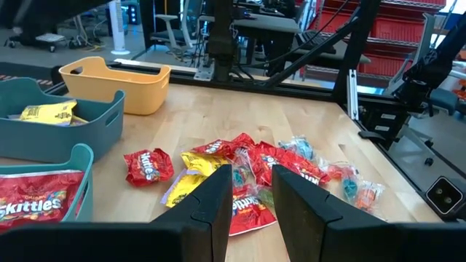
If the camera wanted to lean toward the red packet at pixel x=149, y=164, which way would it lean, right or left? Answer in JSON.

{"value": "left"}

If the gripper moved sideways into the red packet at pixel x=149, y=164, which side of the gripper, right or left, would trail behind the contact, as the camera sees it? Answer in JSON.

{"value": "right"}

